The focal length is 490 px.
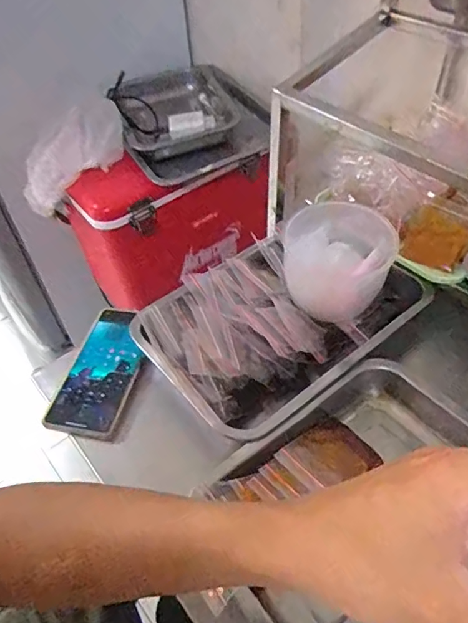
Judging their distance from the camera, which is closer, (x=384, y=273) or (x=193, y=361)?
(x=193, y=361)

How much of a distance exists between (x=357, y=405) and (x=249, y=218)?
1.740 ft

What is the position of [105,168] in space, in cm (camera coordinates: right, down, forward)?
(-20.5, -22.9, 79.0)

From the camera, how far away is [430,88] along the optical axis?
0.72 m

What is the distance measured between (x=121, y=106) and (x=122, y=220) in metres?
0.24

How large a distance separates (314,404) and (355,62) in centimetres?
57.3

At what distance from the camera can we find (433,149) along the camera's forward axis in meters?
0.63

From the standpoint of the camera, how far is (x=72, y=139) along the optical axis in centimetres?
77.6

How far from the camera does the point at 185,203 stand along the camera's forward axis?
2.757ft

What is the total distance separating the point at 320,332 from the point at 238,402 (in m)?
0.12

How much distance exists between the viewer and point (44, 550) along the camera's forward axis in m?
0.29

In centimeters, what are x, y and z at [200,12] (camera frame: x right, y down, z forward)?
(-6.2, -55.3, 91.0)

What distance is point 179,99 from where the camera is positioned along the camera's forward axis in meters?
0.94

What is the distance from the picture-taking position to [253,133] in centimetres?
77.2

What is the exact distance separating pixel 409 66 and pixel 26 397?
173.5 centimetres

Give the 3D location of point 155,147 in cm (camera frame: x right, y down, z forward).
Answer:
(-12.4, -25.9, 77.9)

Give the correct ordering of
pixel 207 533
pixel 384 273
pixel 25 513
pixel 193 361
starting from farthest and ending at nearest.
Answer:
pixel 384 273 > pixel 193 361 > pixel 25 513 > pixel 207 533

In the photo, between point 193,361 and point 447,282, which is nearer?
point 193,361

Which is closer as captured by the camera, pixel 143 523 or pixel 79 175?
pixel 143 523

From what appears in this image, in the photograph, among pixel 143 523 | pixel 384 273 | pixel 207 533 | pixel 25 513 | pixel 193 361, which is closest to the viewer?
pixel 207 533

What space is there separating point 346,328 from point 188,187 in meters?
0.38

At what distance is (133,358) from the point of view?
0.55 m

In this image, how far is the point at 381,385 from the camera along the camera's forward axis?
494 mm
